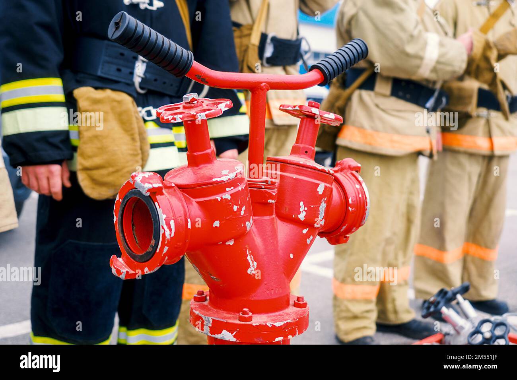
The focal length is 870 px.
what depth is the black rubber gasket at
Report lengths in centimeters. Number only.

126

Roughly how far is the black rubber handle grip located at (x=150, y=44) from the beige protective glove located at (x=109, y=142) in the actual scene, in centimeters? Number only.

60

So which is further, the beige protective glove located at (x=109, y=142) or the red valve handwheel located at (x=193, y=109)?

beige protective glove

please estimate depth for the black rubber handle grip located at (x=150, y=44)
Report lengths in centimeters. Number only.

127

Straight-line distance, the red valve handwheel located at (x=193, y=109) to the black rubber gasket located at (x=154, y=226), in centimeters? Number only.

19

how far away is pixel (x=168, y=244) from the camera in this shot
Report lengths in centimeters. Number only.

126

